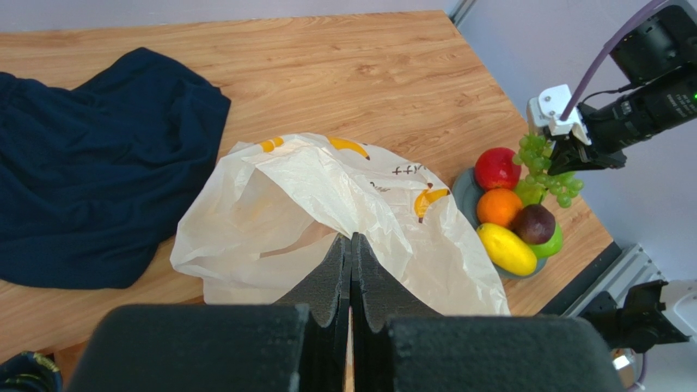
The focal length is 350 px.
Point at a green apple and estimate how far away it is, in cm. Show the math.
Location: (545, 249)
Edge pixels: (536, 255), (561, 233)
Size in pixels = sqrt((561 - 536)^2 + (255 - 233)^2) = 33 px
True size: about 5.7 cm
Depth = focal length * true size / size in pixels = 350 * 5.7 / 33 = 60.5 cm
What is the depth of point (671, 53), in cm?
35.0
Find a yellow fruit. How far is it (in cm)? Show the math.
Location: (509, 252)
Edge pixels: (479, 226), (531, 272)
Size in pixels = sqrt((531 - 479)^2 + (272 - 226)^2) = 69 px
True size: about 10.9 cm
Depth = focal length * true size / size in pixels = 350 * 10.9 / 69 = 55.3 cm
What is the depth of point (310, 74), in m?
0.65
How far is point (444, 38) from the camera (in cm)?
87.0
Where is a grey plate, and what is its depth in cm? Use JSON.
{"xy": [468, 192], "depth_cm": 64.5}
